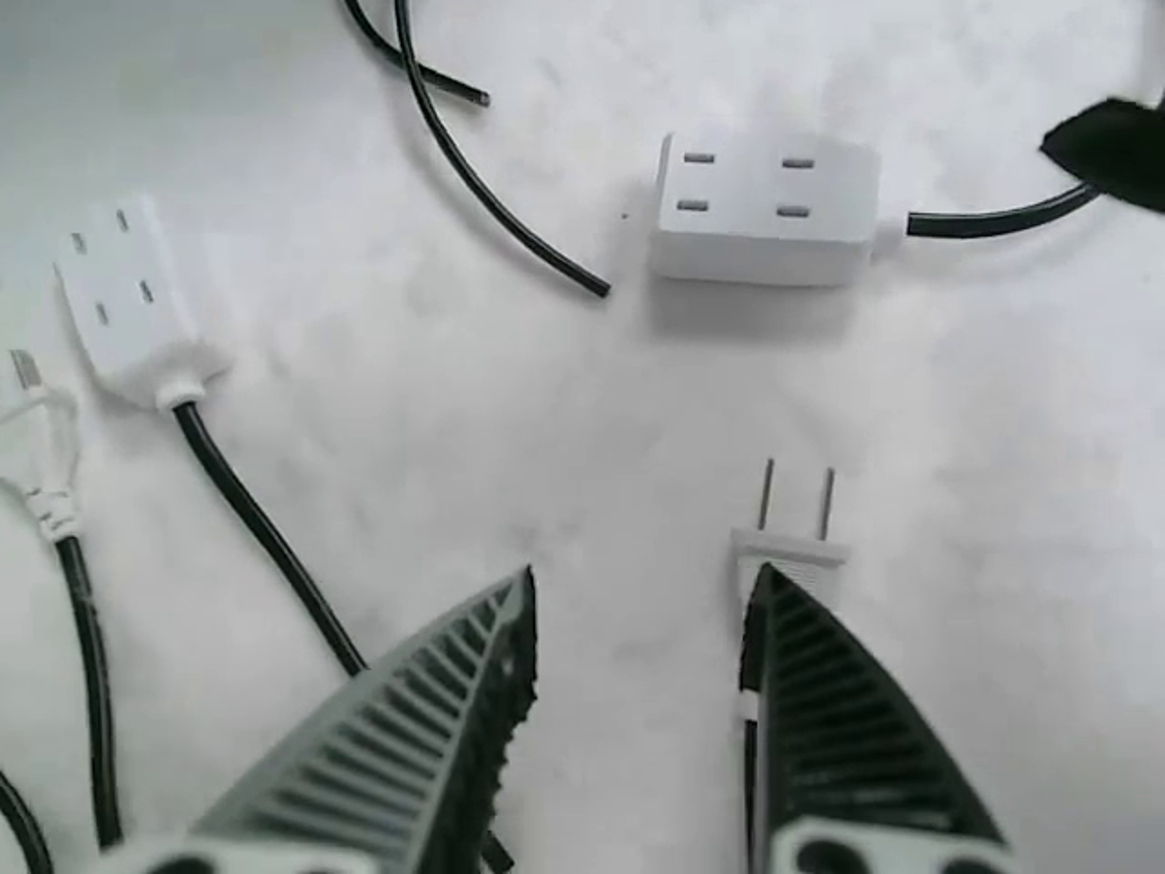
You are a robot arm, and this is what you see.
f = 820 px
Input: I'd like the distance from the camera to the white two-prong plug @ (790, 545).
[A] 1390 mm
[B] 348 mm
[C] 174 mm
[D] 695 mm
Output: C
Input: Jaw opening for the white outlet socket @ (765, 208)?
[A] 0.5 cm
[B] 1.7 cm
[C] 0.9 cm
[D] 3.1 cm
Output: D
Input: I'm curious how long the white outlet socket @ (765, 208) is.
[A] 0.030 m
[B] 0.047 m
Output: B
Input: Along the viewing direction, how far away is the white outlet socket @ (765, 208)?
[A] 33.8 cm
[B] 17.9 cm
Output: B
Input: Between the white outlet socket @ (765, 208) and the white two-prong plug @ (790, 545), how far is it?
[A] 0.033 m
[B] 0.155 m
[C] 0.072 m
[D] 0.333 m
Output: C
